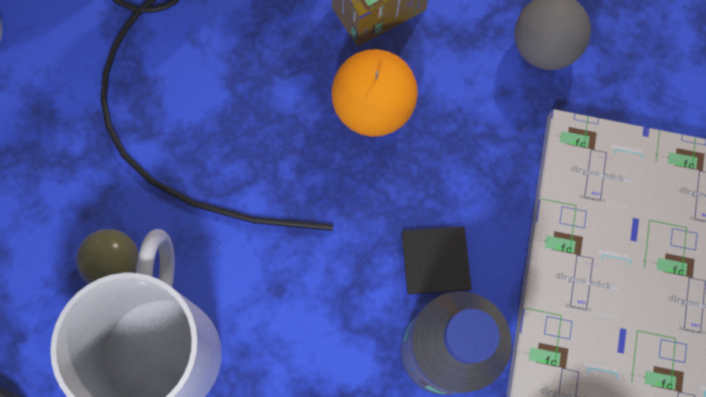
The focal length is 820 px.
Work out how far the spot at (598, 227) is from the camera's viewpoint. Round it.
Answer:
60 centimetres
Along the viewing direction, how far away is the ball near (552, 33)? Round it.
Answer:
60 centimetres
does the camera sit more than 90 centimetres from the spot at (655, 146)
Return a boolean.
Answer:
False
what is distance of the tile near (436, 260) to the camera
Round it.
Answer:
60 centimetres
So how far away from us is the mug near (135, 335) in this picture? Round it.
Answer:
58 centimetres
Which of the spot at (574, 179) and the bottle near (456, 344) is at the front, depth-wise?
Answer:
The bottle near (456, 344)
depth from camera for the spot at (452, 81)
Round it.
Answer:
64 centimetres
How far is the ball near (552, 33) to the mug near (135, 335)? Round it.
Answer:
37 centimetres
